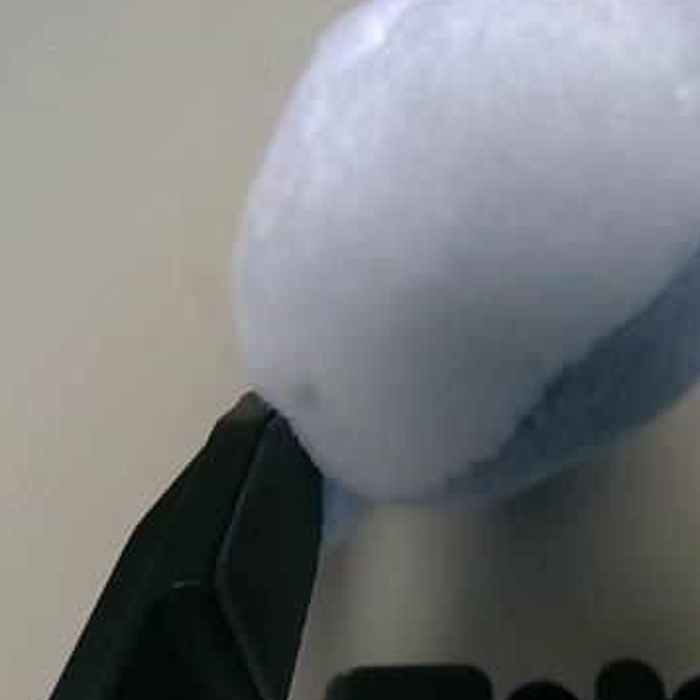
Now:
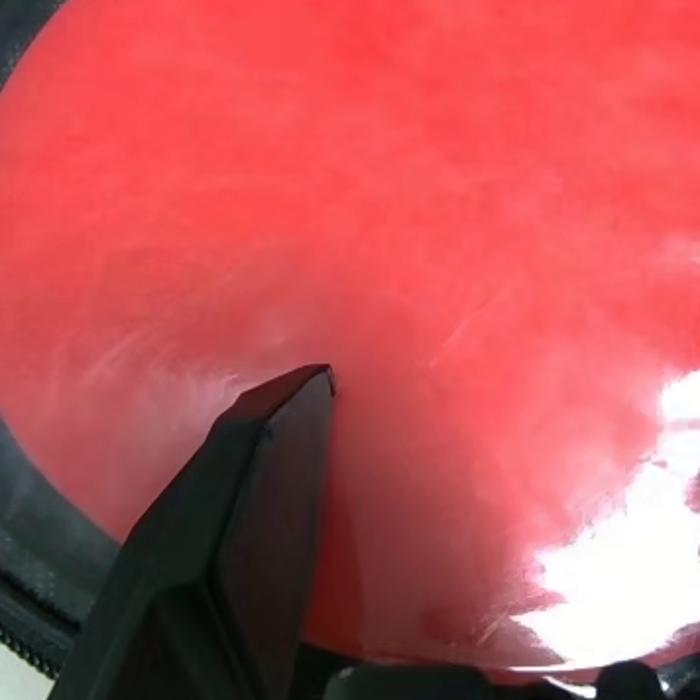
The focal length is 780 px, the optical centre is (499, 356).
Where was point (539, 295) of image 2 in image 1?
out of view
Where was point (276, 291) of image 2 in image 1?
out of view
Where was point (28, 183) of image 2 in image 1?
out of view
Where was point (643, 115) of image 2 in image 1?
out of view
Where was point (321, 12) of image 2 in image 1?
out of view
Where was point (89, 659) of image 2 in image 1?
on the gripper
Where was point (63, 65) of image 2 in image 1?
out of view
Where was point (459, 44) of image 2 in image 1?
out of view
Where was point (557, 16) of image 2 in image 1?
out of view
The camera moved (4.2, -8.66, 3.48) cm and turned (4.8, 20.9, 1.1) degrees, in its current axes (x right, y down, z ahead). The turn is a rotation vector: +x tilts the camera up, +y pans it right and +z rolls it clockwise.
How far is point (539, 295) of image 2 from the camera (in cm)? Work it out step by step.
Match in image 1: out of view, so can't triangulate
Estimated depth ≈ 13.5 cm
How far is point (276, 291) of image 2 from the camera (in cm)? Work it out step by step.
Match in image 1: out of view, so can't triangulate
Estimated depth ≈ 13.4 cm
